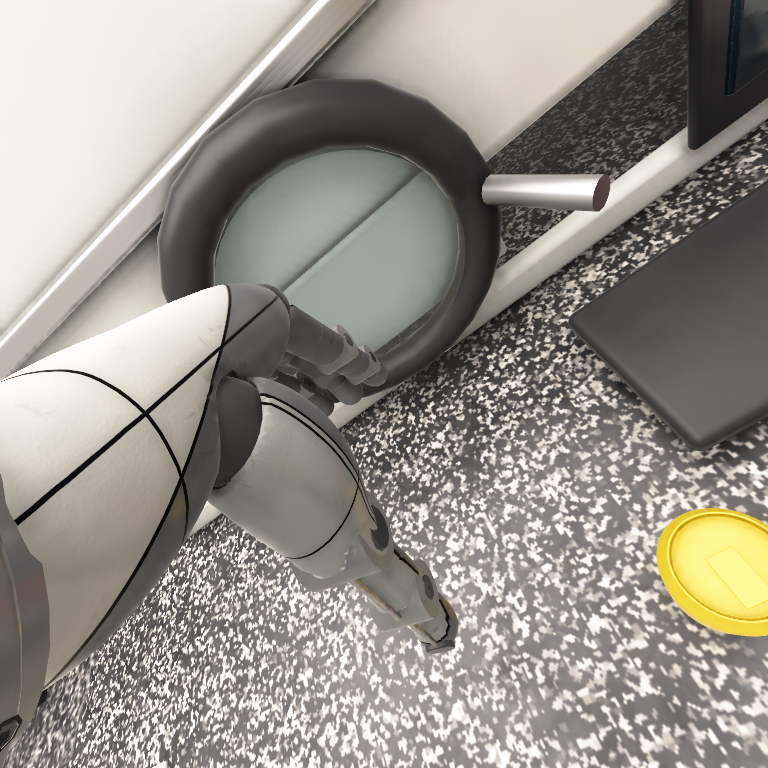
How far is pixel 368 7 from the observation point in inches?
9.49

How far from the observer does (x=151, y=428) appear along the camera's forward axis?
6.3cm

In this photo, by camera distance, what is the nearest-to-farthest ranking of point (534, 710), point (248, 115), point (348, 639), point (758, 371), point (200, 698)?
1. point (248, 115)
2. point (758, 371)
3. point (534, 710)
4. point (348, 639)
5. point (200, 698)

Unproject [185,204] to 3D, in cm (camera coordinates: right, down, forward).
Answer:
(-11.9, -10.8, 24.3)

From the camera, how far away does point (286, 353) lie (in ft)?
0.60

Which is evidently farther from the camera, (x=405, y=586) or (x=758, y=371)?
(x=758, y=371)

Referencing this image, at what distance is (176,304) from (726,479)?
36.1cm

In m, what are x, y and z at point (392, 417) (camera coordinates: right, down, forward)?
(0.010, 0.040, 0.480)

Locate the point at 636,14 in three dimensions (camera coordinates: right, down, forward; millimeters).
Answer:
(180, -264, 289)

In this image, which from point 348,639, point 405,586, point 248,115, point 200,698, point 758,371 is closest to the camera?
point 405,586

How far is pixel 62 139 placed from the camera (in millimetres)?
240

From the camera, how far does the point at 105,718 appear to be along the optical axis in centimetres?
52.0

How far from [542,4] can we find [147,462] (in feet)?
1.19

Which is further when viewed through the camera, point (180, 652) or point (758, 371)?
point (180, 652)

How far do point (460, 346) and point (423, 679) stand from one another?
324mm

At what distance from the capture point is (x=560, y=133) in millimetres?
537

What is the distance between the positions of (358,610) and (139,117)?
0.43m

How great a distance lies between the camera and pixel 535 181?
0.835 feet

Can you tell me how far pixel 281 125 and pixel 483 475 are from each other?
0.32 metres

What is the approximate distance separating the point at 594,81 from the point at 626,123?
0.12 m

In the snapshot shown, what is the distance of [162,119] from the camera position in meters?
0.25

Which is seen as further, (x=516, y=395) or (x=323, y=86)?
(x=516, y=395)

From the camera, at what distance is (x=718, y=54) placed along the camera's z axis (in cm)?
31.1
